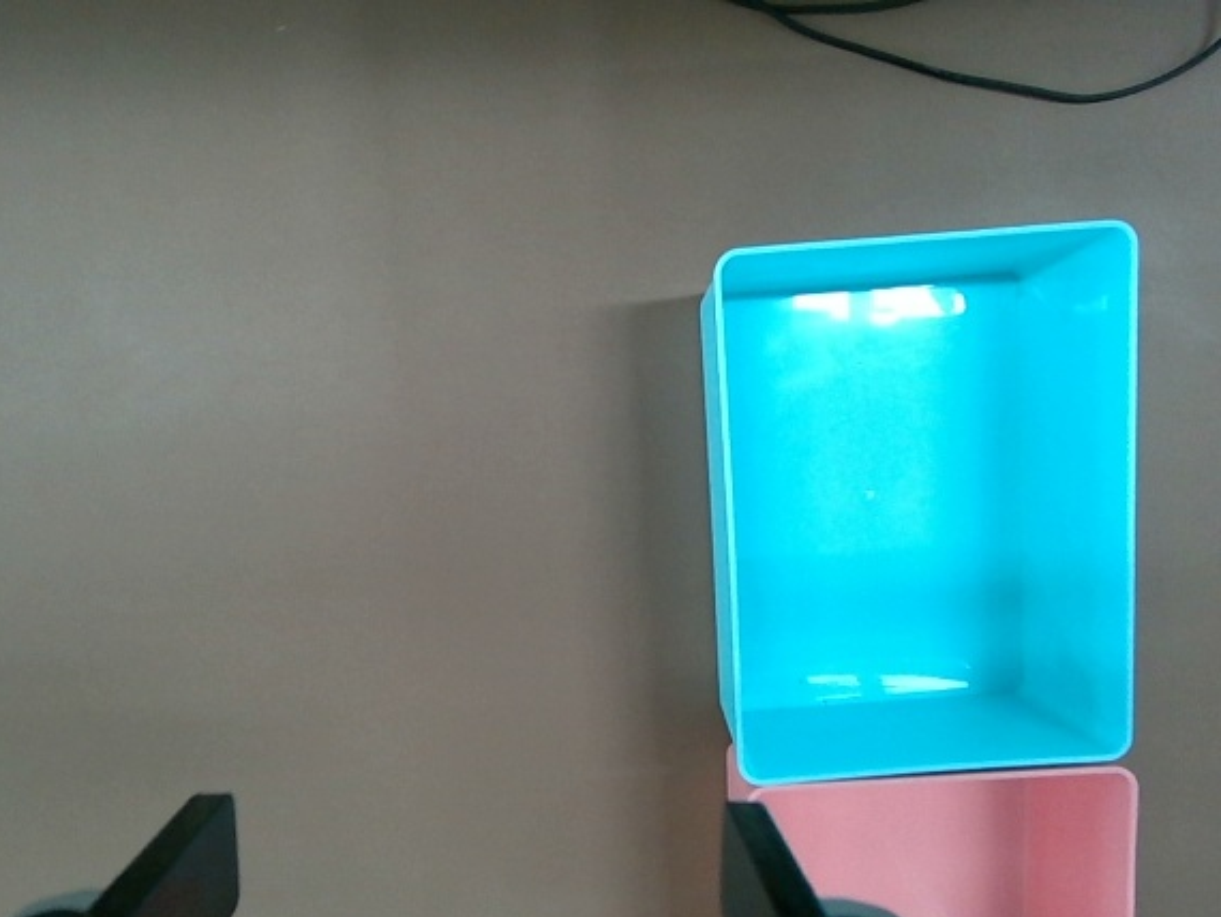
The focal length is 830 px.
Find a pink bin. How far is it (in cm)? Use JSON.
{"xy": [990, 862], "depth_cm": 61.2}
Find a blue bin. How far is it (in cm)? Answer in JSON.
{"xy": [924, 395], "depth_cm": 58.0}
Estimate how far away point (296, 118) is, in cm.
56.4
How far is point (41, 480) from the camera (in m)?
0.594
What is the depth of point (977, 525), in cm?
58.9
